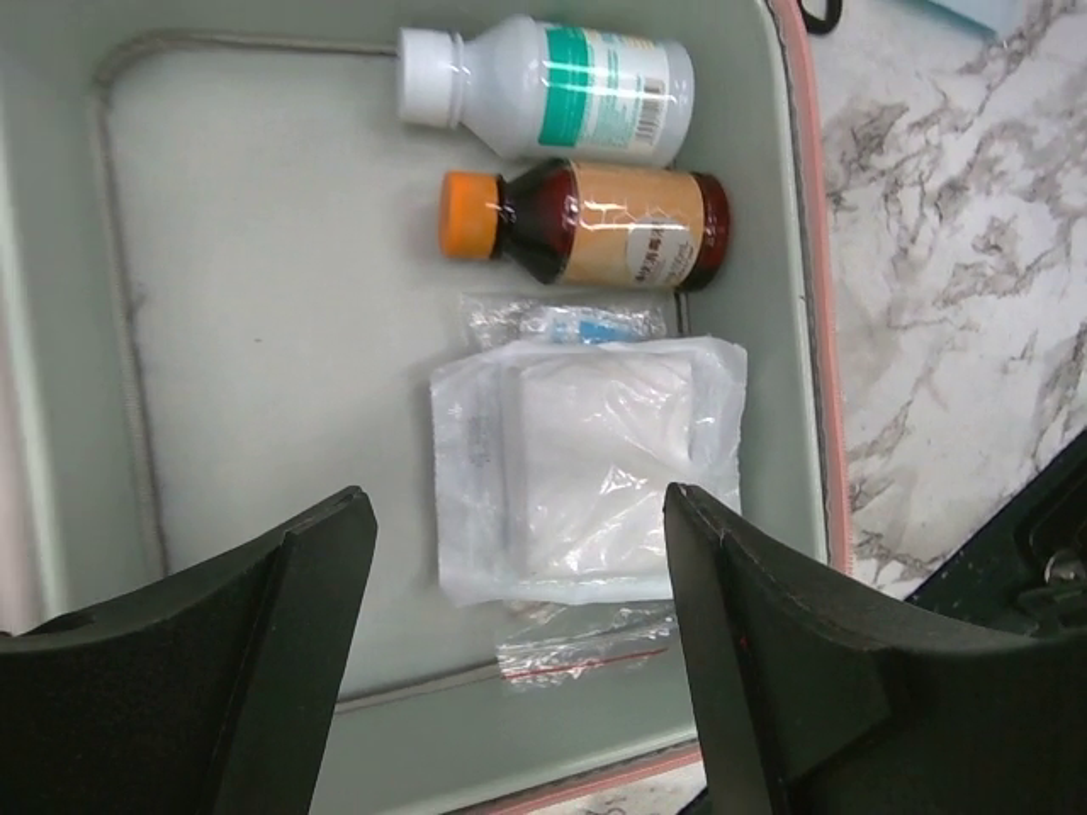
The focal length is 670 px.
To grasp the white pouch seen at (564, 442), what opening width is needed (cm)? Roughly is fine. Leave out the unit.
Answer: 11
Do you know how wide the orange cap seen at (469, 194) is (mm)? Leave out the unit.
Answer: 19
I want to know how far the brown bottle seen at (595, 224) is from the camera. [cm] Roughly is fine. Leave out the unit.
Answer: 22
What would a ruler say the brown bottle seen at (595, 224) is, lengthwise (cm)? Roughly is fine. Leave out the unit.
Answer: 10
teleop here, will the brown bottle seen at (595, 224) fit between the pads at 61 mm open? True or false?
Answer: true
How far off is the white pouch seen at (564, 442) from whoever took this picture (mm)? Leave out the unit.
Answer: 221
